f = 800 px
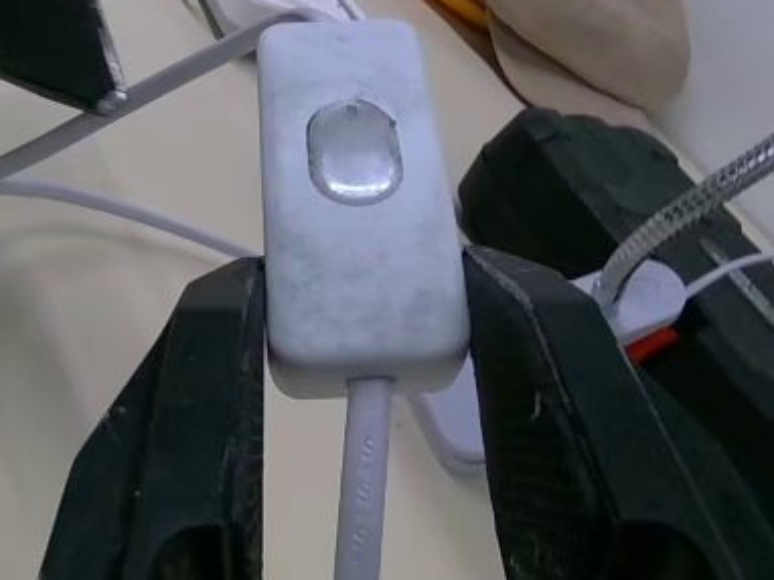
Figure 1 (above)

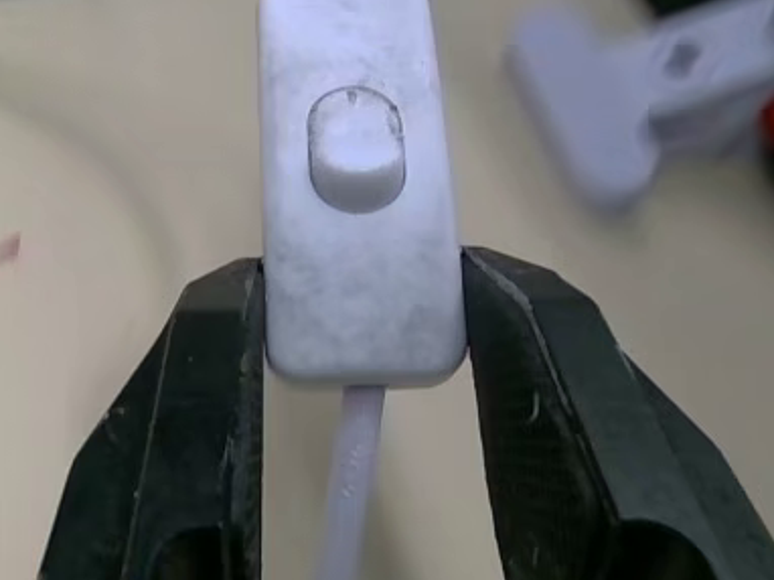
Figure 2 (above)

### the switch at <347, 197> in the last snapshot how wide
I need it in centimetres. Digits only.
1.1

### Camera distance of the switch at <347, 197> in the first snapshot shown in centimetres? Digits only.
10.0

